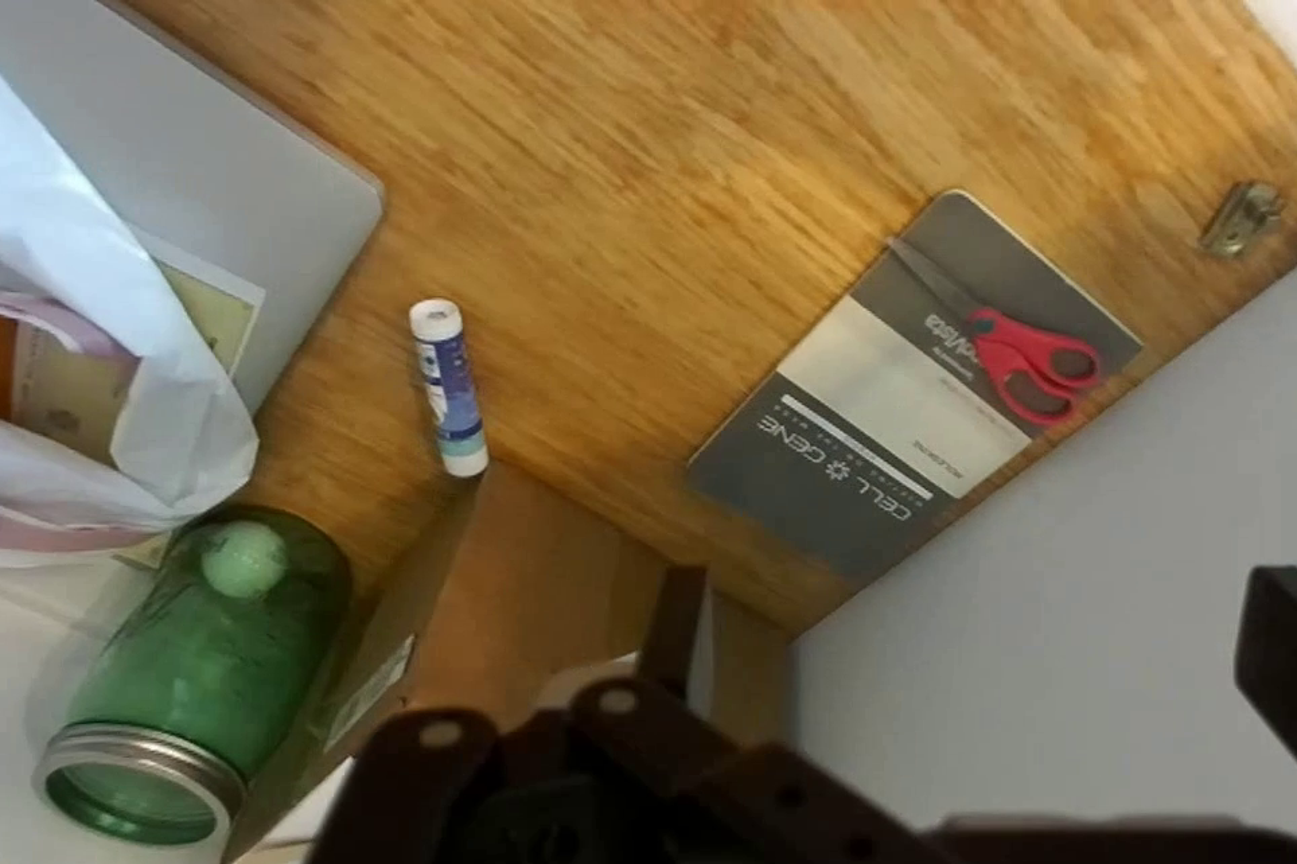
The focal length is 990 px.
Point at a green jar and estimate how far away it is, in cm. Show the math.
Pixel: (207, 660)
Endpoints: (120, 629), (287, 729)
Size in pixels = √((287 - 120)² + (729 - 629)²) = 195 px
Real size ≈ 9.4 cm
Depth = focal length · real size / size in pixels = 990 · 9.4 / 195 = 47.7 cm
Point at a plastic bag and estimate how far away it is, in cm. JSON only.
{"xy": [180, 390], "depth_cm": 45.0}
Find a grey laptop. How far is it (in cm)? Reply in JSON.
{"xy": [261, 162], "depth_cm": 41.6}
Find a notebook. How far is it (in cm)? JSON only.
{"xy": [914, 390], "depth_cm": 49.7}
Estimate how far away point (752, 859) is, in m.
0.09
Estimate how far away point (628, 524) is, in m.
0.57
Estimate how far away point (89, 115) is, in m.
0.40
